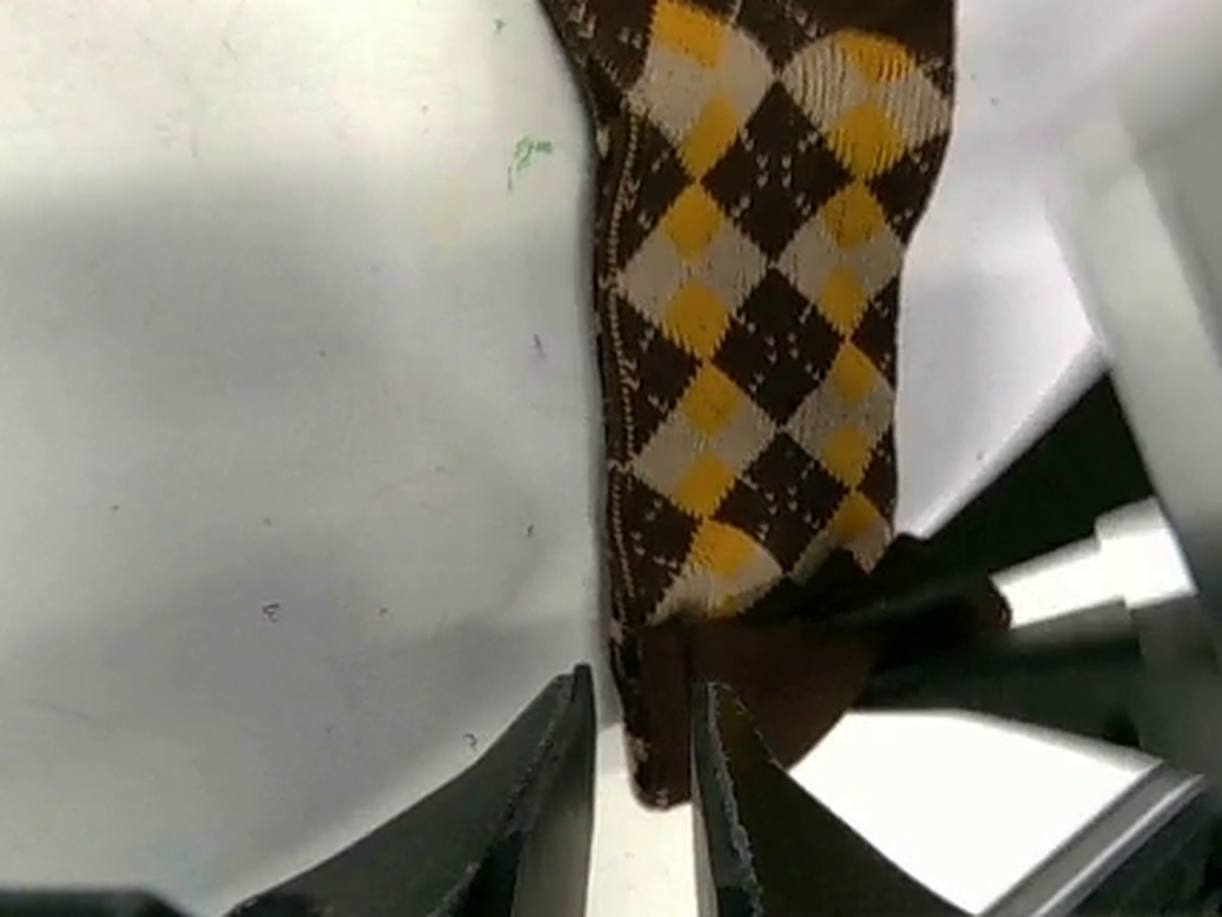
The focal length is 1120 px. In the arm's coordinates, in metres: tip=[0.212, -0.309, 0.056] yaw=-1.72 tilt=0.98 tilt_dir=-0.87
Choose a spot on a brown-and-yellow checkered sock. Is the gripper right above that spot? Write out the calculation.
Brown-and-yellow checkered sock: at (752, 27)
Where the gripper would land: (455, 635)
Offset right in the image ≈ 0.048 m
Offset up in the image ≈ 0.097 m
Image right, in the arm's axes = (cos(yaw), sin(yaw)) = (cos(-1.72), sin(-1.72)) = (-0.149, -0.989)
Image up, in the arm's axes = (-sin(yaw), cos(yaw)) = (0.989, -0.149)
Move = offset right * image right + offset up * image up = 0.048 * (-0.149, -0.989) + 0.097 * (0.989, -0.149) = (0.089, -0.062) m
Target = tip + move = (0.212, -0.309) + (0.089, -0.062) = (0.301, -0.371) m
Length of the move = sqrt(0.089^2 + (-0.062)^2) = 0.108 m
Lined up (within 0.02 m)? 0.108 >= 0.02, so no
